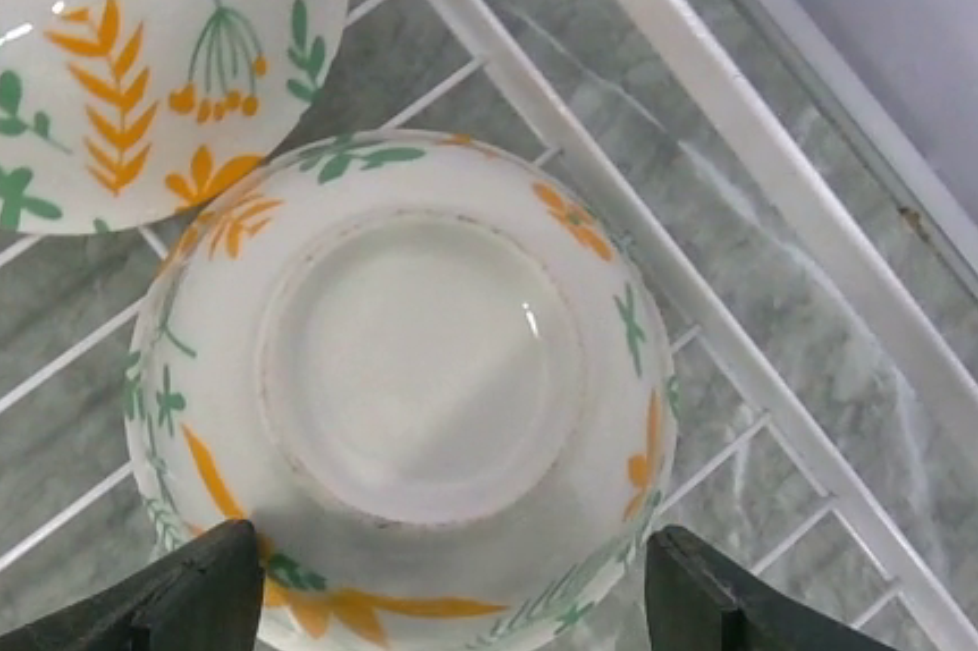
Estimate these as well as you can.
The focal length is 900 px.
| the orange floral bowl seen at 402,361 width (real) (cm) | 9.8 |
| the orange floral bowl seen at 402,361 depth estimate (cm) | 14.0 |
